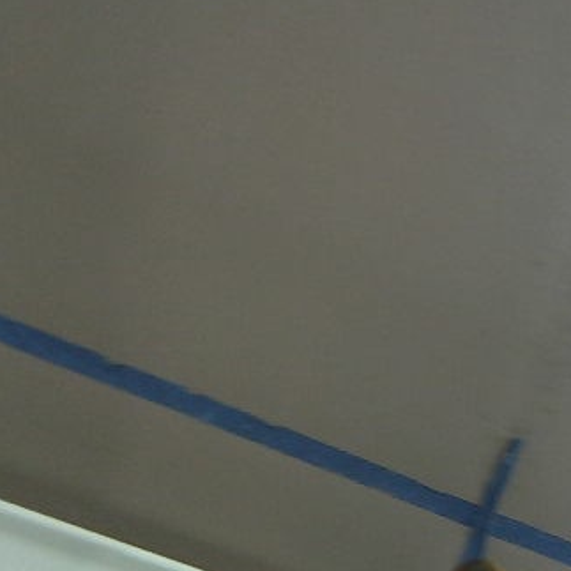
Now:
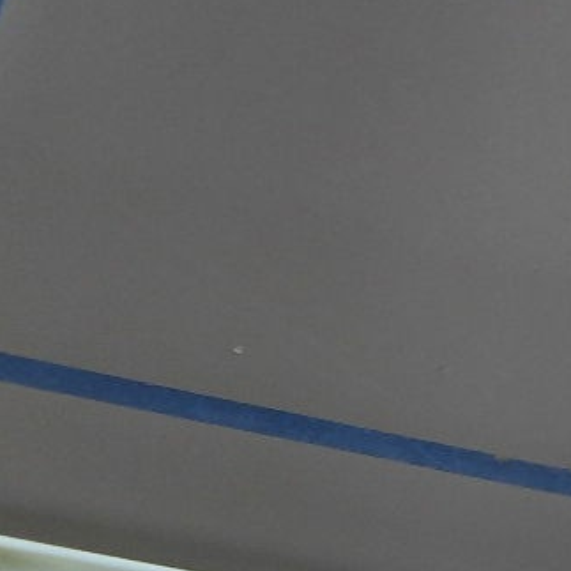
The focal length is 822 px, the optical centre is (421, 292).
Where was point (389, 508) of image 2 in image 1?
out of view
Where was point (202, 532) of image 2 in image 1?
out of view
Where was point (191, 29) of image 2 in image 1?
out of view
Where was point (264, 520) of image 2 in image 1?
out of view
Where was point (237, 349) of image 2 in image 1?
out of view
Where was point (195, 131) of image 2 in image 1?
out of view
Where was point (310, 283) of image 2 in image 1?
out of view
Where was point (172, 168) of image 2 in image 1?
out of view
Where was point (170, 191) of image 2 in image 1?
out of view
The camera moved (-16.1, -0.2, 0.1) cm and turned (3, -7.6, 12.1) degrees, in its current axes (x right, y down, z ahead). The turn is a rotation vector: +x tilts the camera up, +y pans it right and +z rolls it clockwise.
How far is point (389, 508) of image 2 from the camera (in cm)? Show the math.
Match in image 1: out of view, so can't triangulate
Depth ≈ 31.0 cm
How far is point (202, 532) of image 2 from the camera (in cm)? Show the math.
Match in image 1: out of view, so can't triangulate
Depth ≈ 29.7 cm
